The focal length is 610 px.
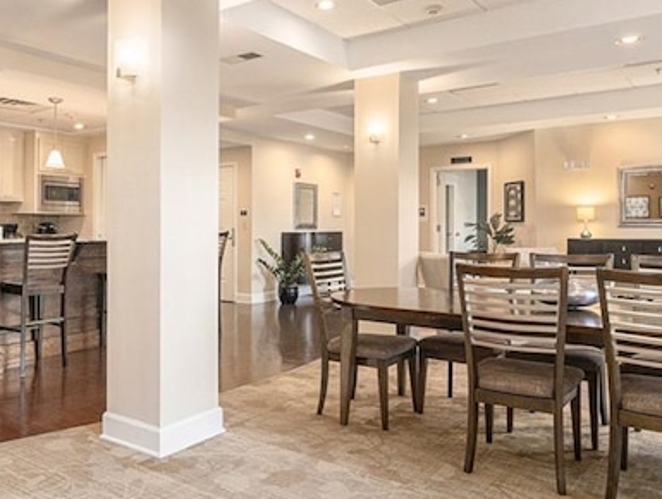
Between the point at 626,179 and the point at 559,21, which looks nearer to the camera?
the point at 559,21

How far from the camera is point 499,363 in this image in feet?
9.85

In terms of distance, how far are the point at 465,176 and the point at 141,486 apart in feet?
33.8

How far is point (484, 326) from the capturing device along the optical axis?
9.55 ft

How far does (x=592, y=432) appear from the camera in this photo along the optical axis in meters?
3.33

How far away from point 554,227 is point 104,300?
6360mm

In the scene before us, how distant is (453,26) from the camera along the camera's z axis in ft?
16.3

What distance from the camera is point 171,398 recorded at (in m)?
3.08

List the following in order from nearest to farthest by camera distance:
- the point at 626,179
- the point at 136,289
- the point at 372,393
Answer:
the point at 136,289, the point at 372,393, the point at 626,179

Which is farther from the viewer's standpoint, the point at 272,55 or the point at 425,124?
the point at 425,124

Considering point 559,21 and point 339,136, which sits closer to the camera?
point 559,21

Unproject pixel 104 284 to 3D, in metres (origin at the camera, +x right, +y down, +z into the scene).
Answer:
(-2.12, 0.33, 5.46)

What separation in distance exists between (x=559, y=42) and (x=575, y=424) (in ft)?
9.92

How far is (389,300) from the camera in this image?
141 inches

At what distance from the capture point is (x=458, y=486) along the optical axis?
279 centimetres

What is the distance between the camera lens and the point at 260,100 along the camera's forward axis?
6.45m

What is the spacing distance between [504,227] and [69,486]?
7801 mm

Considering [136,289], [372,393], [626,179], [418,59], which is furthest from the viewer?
[626,179]

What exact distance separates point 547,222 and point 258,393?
6.18 meters

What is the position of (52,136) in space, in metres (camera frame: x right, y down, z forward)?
(-4.17, -1.69, 8.60)

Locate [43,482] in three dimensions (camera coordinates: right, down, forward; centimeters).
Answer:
(-129, 104, 261)

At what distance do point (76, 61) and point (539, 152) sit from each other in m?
6.59

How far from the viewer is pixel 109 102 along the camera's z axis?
3.21 meters
